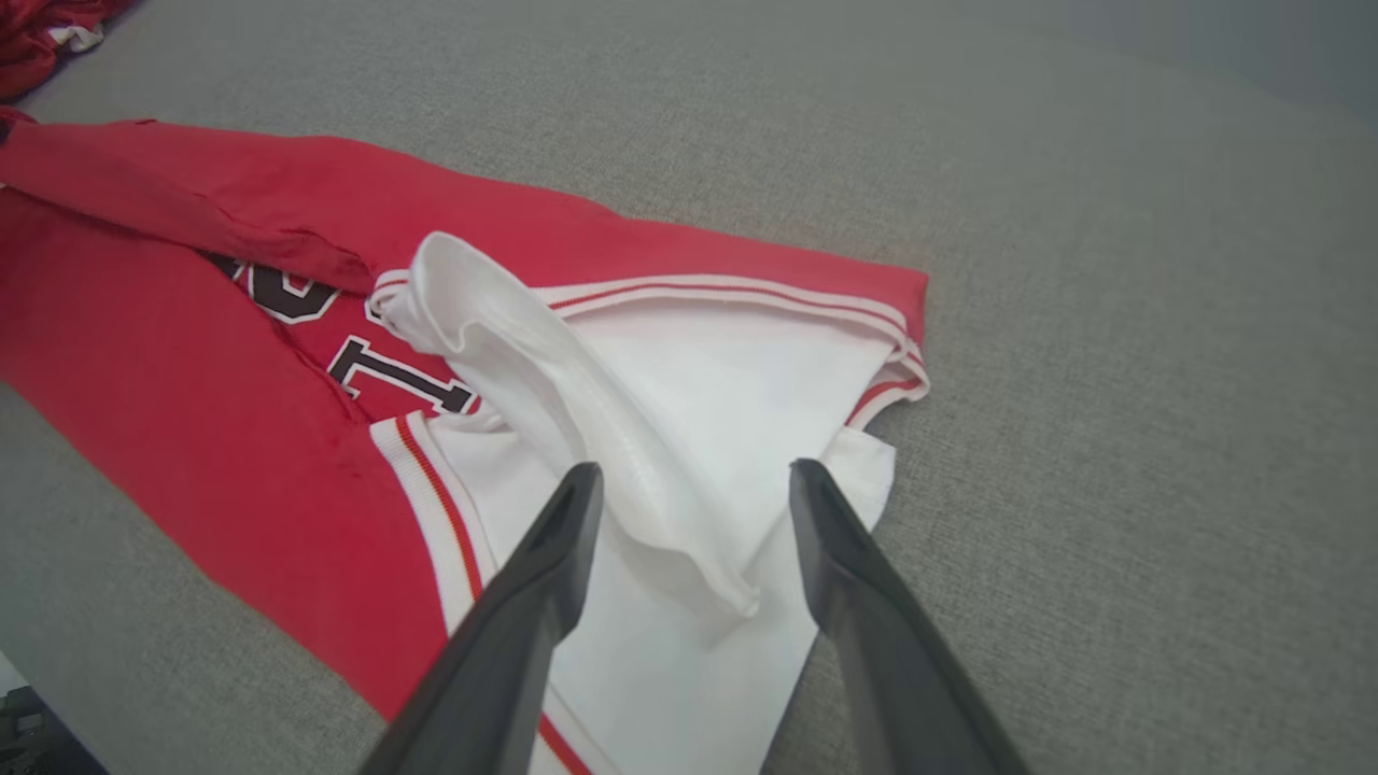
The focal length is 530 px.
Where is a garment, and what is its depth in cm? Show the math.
Location: (294, 432)
Opposite edges: (361, 692), (480, 178)
Size in the image = √((480 − 361)² + (692 − 178)²) = 528 px
Actual size ≈ 17.3 cm
Depth = focal length × actual size / size in the image = 530 × 17.3 / 528 = 17.4 cm
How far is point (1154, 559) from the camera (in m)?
0.142
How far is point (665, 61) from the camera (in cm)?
24.4
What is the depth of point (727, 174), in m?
0.205
